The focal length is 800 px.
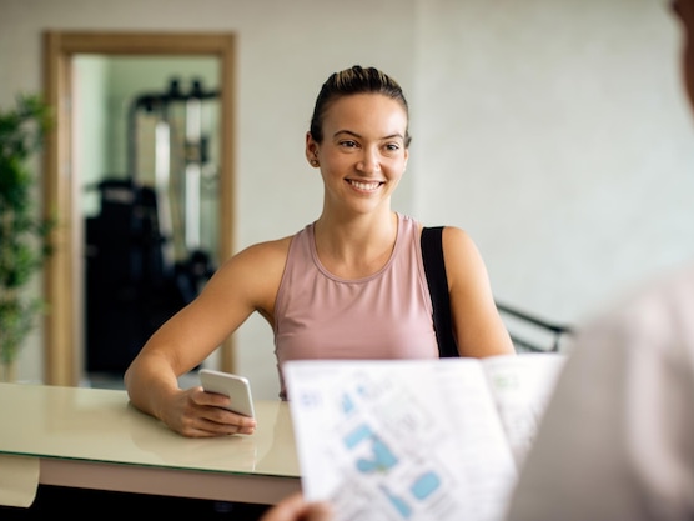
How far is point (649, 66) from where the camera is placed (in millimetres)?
4782

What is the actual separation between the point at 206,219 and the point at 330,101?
22.1ft

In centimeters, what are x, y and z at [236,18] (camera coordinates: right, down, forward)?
(-64, -140, 459)

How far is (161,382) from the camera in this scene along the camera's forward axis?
57.5 inches

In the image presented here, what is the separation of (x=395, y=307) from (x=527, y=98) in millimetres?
3462

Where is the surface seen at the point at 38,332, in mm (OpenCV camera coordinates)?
(-1859, 436, 4762)

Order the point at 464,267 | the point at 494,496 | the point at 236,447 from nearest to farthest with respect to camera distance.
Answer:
the point at 494,496, the point at 236,447, the point at 464,267

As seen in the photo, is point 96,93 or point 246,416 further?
point 96,93

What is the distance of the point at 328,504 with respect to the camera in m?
0.67

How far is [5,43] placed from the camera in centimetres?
468

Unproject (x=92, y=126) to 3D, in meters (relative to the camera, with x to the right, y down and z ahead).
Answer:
(-2.35, -1.23, 7.32)

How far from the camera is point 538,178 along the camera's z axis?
477cm

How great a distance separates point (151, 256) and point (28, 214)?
40.5 inches

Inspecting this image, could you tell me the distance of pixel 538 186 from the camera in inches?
188

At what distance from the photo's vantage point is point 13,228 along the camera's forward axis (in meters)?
4.41

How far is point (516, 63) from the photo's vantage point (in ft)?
15.5

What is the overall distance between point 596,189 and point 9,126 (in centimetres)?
338

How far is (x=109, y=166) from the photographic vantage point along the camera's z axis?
26.0 ft

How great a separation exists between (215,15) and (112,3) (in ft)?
1.99

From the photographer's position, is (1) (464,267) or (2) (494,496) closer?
(2) (494,496)

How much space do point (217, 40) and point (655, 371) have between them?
4.48 m

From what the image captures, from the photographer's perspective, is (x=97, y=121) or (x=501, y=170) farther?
(x=97, y=121)

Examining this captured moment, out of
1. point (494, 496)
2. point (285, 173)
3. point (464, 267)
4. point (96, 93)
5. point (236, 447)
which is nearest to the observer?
point (494, 496)
